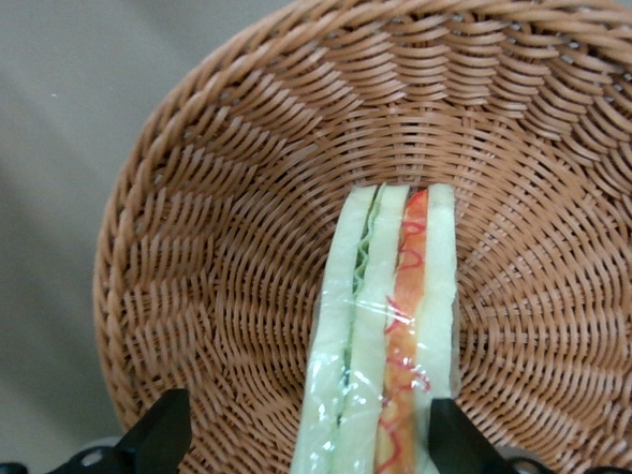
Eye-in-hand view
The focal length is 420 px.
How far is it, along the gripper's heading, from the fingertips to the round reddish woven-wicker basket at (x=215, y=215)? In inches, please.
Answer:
2.4 inches
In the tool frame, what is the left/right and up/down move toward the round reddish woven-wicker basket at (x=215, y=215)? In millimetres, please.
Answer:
left 55 millimetres; up 68 millimetres
